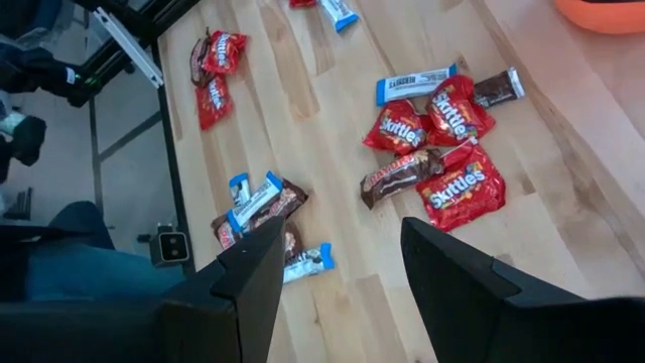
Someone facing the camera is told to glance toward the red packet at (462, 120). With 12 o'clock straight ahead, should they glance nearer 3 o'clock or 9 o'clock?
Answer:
9 o'clock.
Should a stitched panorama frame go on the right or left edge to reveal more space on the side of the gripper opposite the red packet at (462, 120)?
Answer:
Left.
